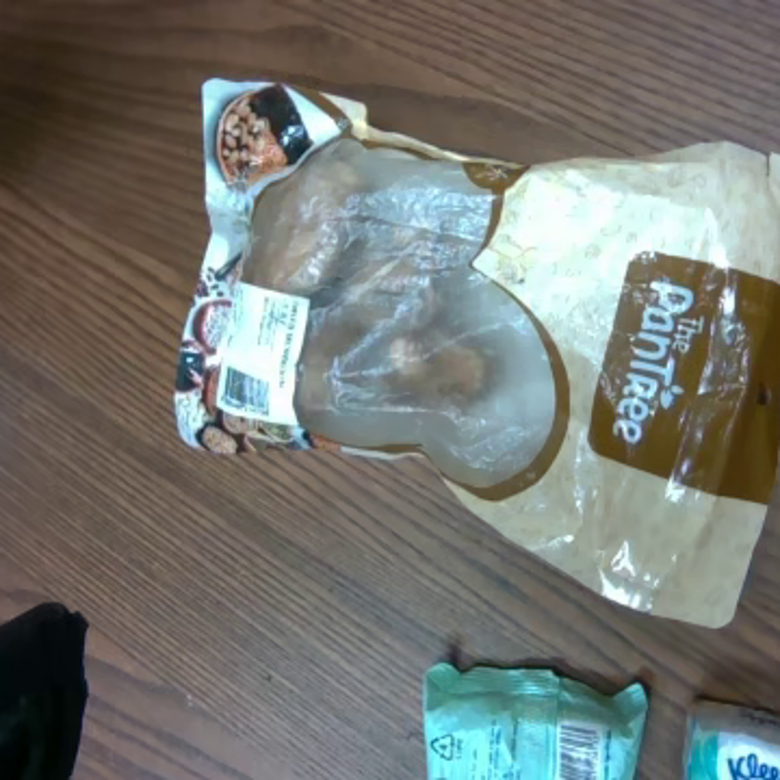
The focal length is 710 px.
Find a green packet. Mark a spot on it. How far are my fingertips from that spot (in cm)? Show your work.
Where the fingertips would meet: at (453, 645), depth ≈ 9.5 cm
Green packet: at (521, 724), depth ≈ 24.7 cm
Ahead = object depth - fingertip depth = 24.7 - 9.5 = 15.2 cm
Right of the fingertips ≈ 2.3 cm
Down from the fingertips ≈ 8.4 cm
Distance = √(ahead² + right² + down²) = √(15.2² + 2.3² + 8.4²) = 17.5 cm
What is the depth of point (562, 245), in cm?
22.6
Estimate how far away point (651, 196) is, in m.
0.22
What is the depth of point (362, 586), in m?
0.28
